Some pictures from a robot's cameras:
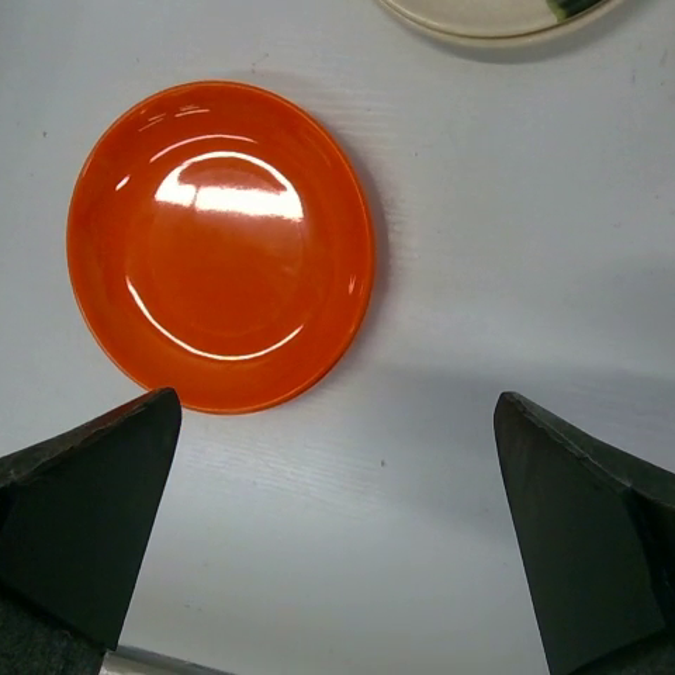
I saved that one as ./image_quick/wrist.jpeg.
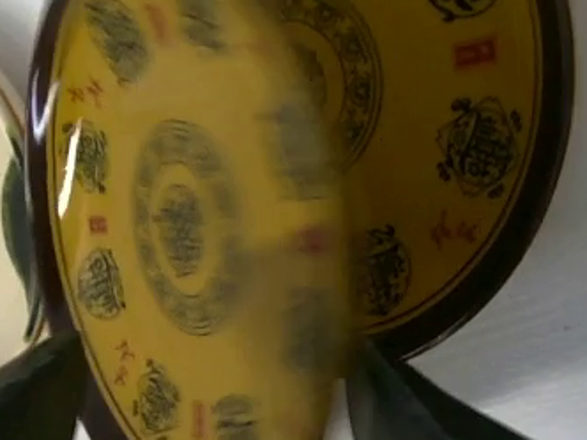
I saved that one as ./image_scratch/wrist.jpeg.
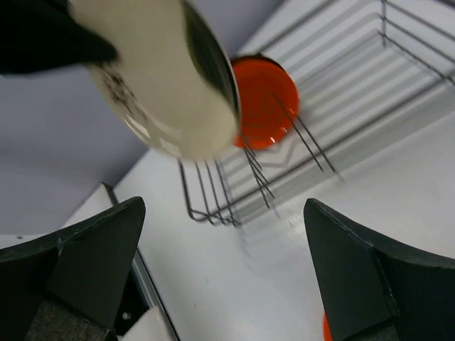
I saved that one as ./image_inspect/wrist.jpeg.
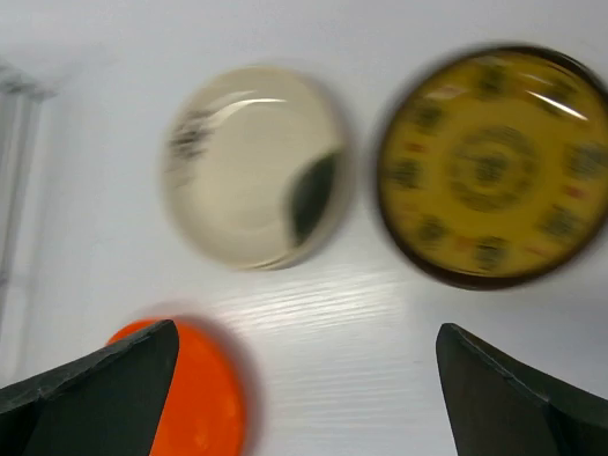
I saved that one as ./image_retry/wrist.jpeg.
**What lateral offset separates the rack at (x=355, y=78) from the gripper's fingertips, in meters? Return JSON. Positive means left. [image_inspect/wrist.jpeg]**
{"left_m": -0.211}

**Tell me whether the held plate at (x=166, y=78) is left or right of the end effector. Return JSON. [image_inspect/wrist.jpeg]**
{"answer": "left"}

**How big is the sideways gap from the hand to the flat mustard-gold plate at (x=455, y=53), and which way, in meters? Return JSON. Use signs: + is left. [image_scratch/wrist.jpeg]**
{"left_m": -0.054}

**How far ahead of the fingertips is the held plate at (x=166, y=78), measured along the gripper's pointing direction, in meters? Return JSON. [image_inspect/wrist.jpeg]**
{"answer_m": 0.107}

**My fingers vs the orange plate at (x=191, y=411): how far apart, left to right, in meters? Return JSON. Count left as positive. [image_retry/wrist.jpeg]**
{"left_m": 0.103}

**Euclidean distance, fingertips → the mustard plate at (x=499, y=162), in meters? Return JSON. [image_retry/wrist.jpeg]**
{"answer_m": 0.203}

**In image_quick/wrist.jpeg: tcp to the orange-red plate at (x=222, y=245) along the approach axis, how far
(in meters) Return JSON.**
{"answer_m": 0.124}

